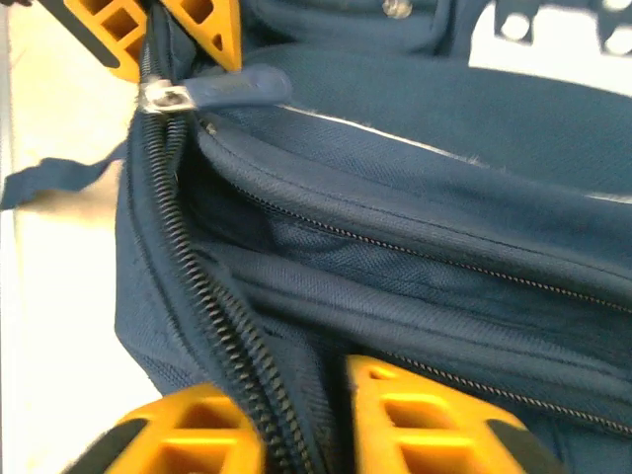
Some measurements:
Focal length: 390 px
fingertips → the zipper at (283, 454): 35 mm
